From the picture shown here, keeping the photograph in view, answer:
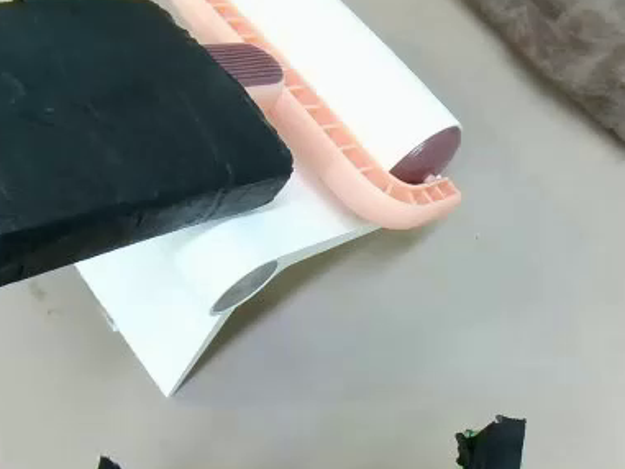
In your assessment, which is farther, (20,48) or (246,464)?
(246,464)

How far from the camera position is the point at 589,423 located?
0.220 m

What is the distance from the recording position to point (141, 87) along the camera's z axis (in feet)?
0.467

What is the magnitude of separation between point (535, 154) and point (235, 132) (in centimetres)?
15.2

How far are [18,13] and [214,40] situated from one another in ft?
0.263

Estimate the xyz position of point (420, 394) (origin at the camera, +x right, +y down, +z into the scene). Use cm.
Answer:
(4.4, 6.4, 22.9)

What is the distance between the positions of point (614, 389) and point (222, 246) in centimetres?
17.5

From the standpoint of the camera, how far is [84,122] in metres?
0.125

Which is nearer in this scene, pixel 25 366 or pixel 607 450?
pixel 607 450

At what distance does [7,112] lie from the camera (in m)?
0.115

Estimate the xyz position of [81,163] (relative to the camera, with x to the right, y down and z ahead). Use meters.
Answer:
(-0.049, -0.016, 0.118)

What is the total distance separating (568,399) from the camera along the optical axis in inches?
8.79

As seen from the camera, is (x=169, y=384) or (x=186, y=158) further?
(x=169, y=384)

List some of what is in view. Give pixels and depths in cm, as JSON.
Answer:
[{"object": "black foam block", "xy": [79, 113], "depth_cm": 12.6}, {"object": "lint roller", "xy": [330, 68], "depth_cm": 20.1}]

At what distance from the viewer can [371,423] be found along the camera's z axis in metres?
0.228

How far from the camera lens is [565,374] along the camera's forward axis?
8.89 inches

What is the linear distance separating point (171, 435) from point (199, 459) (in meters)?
0.016

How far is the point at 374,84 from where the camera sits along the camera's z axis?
199 mm
